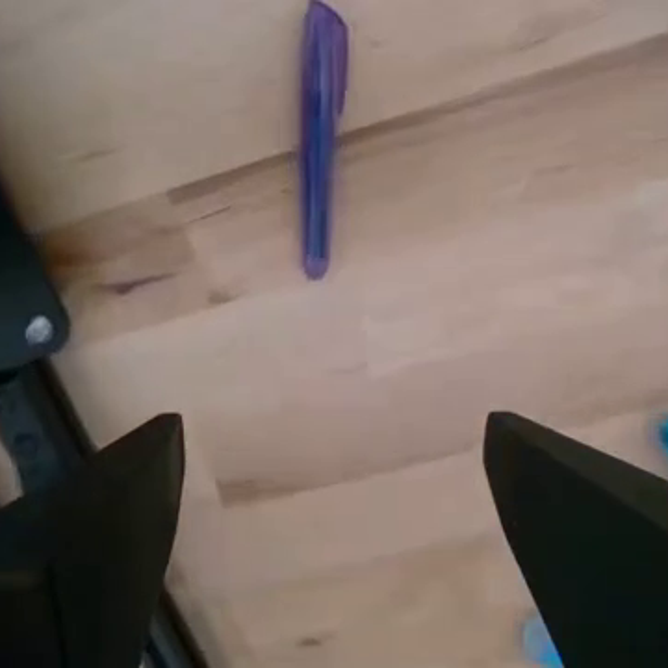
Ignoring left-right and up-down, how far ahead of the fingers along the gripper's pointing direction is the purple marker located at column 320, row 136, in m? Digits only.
0.111

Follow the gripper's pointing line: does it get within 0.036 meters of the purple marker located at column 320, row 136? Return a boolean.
false

